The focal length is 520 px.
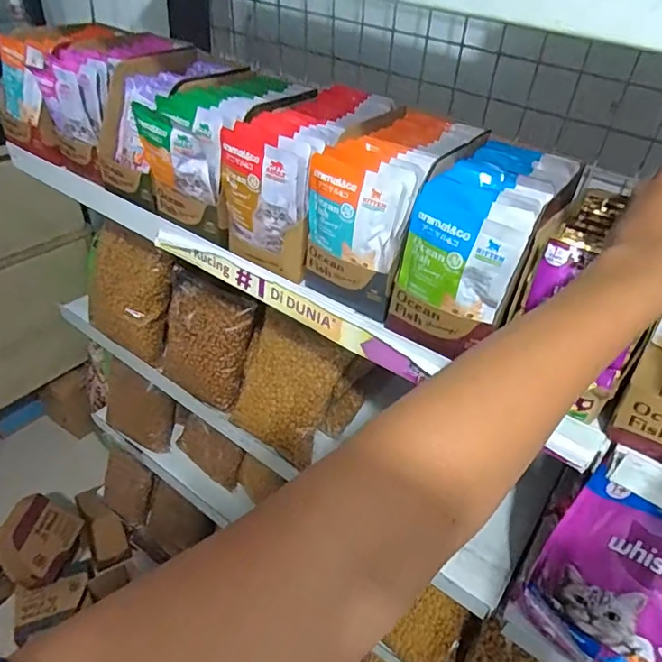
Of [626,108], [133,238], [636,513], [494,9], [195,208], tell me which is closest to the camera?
[494,9]

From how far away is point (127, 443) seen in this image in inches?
45.38

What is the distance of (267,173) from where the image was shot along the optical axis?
0.482 m

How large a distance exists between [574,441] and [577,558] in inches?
6.90

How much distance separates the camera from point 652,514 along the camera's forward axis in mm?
484

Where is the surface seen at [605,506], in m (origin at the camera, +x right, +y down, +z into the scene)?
(0.261, 0.167, 0.494)

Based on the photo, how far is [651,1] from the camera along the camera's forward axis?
0.259 metres

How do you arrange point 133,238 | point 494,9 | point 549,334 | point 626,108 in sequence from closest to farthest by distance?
1. point 549,334
2. point 494,9
3. point 626,108
4. point 133,238

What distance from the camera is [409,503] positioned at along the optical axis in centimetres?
21.3

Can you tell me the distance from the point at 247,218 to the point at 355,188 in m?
0.129

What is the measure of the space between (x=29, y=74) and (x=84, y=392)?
4.751ft

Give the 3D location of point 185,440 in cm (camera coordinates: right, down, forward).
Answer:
(-31.3, 23.6, 111.5)

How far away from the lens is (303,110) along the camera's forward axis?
58.3 cm

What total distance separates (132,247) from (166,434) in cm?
48.3

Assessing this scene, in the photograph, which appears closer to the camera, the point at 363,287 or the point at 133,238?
the point at 363,287

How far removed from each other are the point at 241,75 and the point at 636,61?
0.464m

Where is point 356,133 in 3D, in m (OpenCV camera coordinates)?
(0.026, -0.199, 0.525)

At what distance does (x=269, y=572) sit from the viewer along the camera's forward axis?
0.190 metres

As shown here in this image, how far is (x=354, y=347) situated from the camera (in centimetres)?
51.9

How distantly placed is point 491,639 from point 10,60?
1024 millimetres

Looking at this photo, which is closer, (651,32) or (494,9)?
(651,32)

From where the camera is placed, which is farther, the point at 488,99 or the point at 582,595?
the point at 488,99

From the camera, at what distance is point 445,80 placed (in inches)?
29.38
